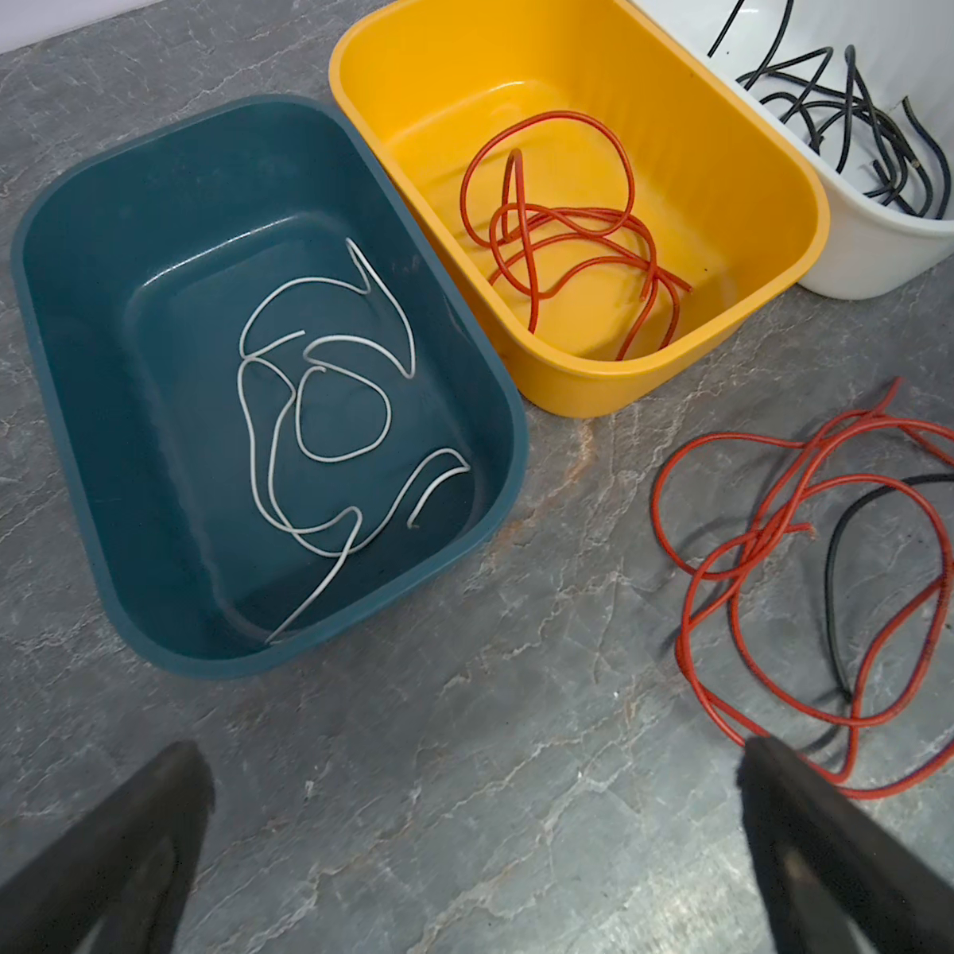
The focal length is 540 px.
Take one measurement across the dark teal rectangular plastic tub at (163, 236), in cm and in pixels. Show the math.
Real size ~ 16.4 cm
Opposite edges: (65, 470), (451, 281)
Size in the image = sqrt((451 - 65)**2 + (470 - 281)**2) = 430 px
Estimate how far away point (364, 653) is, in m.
0.240
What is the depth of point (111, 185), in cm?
26.3
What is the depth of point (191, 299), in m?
0.301
